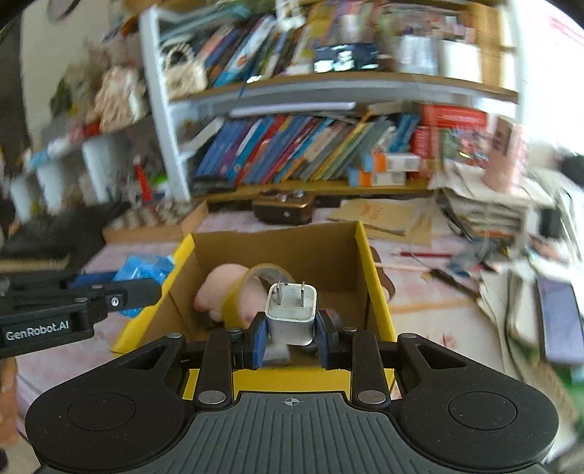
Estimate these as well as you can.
- how far apart the white two-pin plug adapter at (290, 314) and the spot at (241, 71)
Answer in a sentence.
- Between the white two-pin plug adapter at (290, 314) and the spot at (241, 71), the distance is 69.1 cm.
- What distance is the spot at (241, 71) from the camera at? Answer in a sentence.
- Judging by eye, the spot at (241, 71) is 58.5 cm from the camera.
- Quick check: how far is the pink soft ball at (223, 283) from the yellow tape roll at (233, 303)? Answer in a sentence.
- Measured point to point, the pink soft ball at (223, 283) and the yellow tape roll at (233, 303) are 5.1 cm apart.
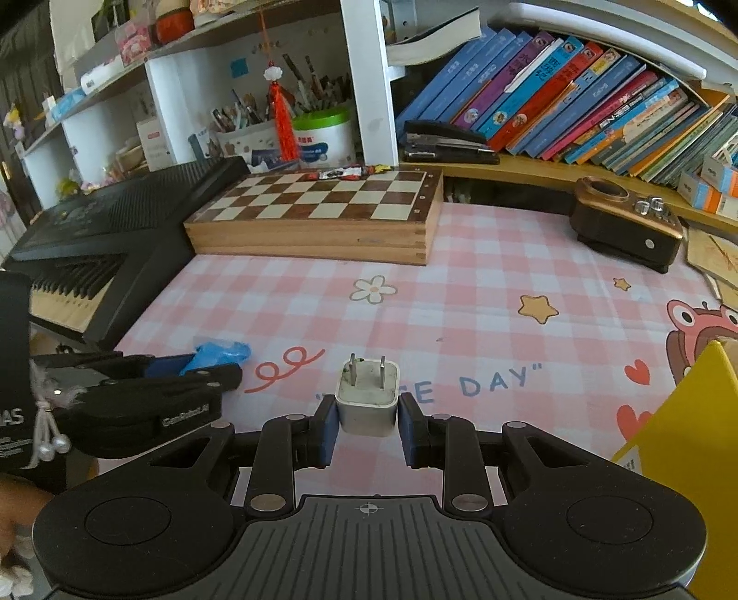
- how far apart the white flower at (372, 288) and the white plug adapter at (367, 399)
Answer in a sentence.
- Between the white flower at (372, 288) and the white plug adapter at (367, 399), the distance is 18.4 cm.
- What distance is the dark wooden box at (627, 225) from the camera at? Answer in a sentence.
- Judging by eye, the dark wooden box at (627, 225) is 26.9 cm from the camera.
- Quick check: how far is the yellow star at (537, 309) from the dark wooden box at (627, 225)? Answer in a sentence.
- Measured point to point, the yellow star at (537, 309) and the dark wooden box at (627, 225) are 15.1 cm apart.
